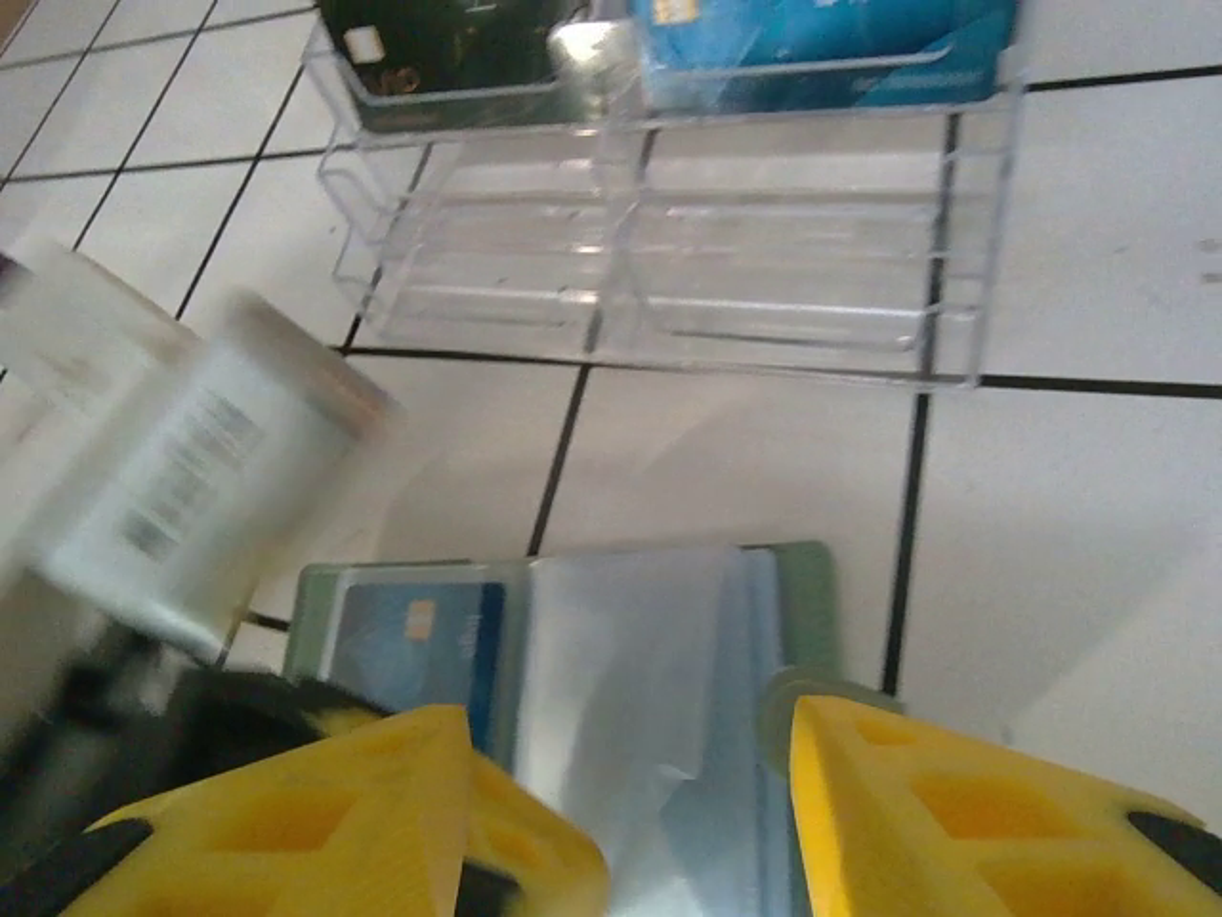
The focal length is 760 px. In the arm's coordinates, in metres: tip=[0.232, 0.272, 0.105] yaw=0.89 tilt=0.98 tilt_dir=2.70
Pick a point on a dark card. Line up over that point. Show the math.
Dark card: at (442, 39)
Spot straight below the gripper: (758, 789)
Error right in the picture ≈ -0.057 m
Error up in the picture ≈ 0.192 m
Picture right, in the arm's axes = (cos(yaw), sin(yaw)) = (cos(0.89), sin(0.89)) = (0.629, 0.777)
Picture up, in the arm's axes = (-sin(yaw), cos(yaw)) = (-0.777, 0.629)
Move = error right × picture right + error up × picture up = -0.057 × (0.629, 0.777) + 0.192 × (-0.777, 0.629) = (-0.185, 0.076) m
Goal = tip + move = (0.232, 0.272) + (-0.185, 0.076) = (0.047, 0.348) m
Distance to move = √((-0.185)² + 0.076²) = 0.200 m
Already lined up (within 0.02 m)? 0.200 ≥ 0.02, so no
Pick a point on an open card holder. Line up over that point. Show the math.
Open card holder: at (640, 660)
Spot straight below the gripper: (758, 789)
Error right in the picture ≈ -0.026 m
Error up in the picture ≈ 0.030 m
Picture right, in the arm's axes = (cos(yaw), sin(yaw)) = (cos(0.89), sin(0.89)) = (0.629, 0.777)
Picture up, in the arm's axes = (-sin(yaw), cos(yaw)) = (-0.777, 0.629)
Move = error right × picture right + error up × picture up = -0.026 × (0.629, 0.777) + 0.030 × (-0.777, 0.629) = (-0.040, -0.001) m
Goal = tip + move = (0.232, 0.272) + (-0.040, -0.001) = (0.192, 0.271) m
Distance to move = √((-0.040)² + (-0.001)²) = 0.040 m
Already lined up (within 0.02 m)? 0.040 ≥ 0.02, so no
